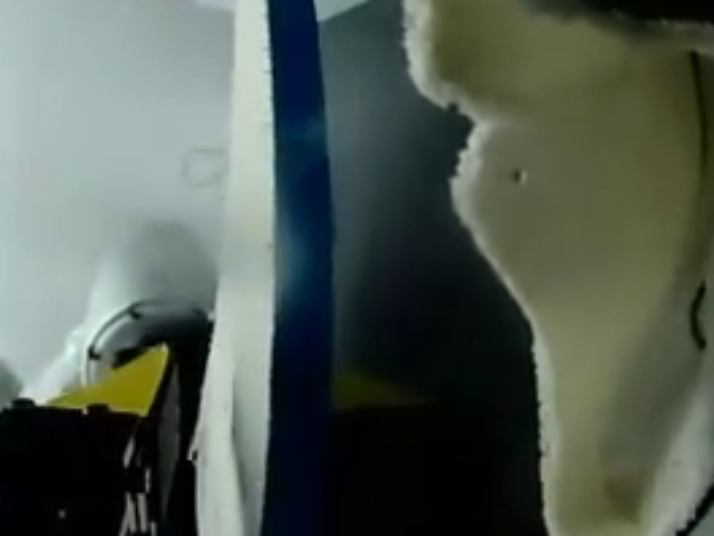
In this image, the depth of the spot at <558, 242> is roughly 16.1 centimeters.
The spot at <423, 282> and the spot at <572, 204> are 21.3 centimeters apart.
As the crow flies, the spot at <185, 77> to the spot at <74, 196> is 42.2 centimeters.
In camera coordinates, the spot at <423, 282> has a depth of 37.0 centimeters.
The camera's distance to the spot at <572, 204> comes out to 15.9 centimeters.
